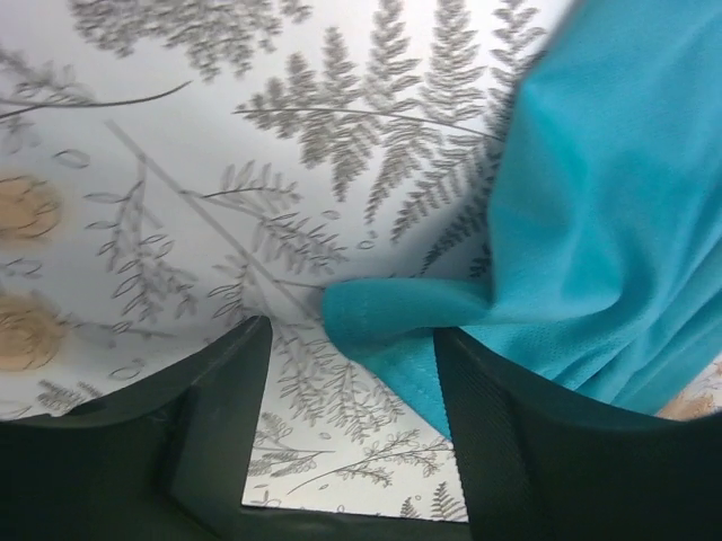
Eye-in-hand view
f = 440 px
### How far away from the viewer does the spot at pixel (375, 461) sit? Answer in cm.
About 20.5 centimetres.

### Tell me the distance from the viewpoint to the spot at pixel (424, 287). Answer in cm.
About 13.9 centimetres.

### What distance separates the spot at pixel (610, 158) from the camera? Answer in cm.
About 15.1 centimetres.

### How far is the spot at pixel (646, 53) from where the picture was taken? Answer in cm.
About 13.7 centimetres.

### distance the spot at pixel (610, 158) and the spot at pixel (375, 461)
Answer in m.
About 0.159 metres.

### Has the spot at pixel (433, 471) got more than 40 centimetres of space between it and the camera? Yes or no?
No.

